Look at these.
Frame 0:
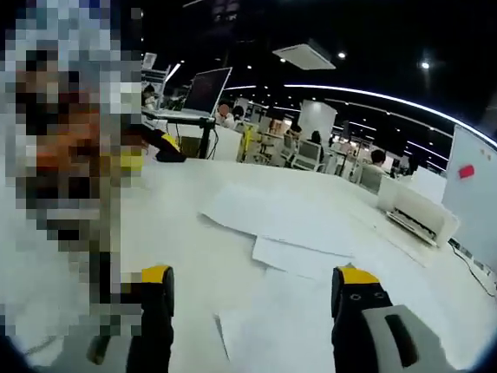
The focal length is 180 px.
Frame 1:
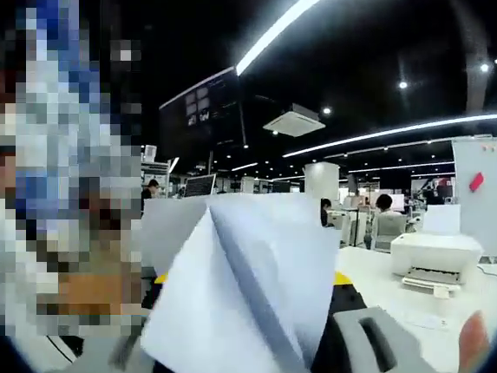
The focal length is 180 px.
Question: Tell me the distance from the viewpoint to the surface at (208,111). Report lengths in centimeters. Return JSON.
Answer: {"value_cm": 76.2}

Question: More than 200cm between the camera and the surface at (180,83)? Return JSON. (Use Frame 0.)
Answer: {"value": true}

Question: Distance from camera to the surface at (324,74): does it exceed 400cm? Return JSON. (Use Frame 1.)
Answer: {"value": false}

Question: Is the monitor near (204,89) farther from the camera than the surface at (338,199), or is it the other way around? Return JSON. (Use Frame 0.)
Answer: {"value": "monitor near (204,89)"}

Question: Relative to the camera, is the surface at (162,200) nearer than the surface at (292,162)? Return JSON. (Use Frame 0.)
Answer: {"value": true}

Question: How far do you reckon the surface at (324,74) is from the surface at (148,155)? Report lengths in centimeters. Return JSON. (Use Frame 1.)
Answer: {"value_cm": 427.9}

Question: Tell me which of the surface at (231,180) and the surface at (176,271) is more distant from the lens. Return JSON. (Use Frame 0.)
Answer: {"value": "surface at (231,180)"}

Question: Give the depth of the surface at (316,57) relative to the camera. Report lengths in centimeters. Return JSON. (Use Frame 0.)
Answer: {"value_cm": 250.5}

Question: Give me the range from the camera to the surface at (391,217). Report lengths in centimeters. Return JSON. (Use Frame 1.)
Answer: {"value_cm": 168.3}

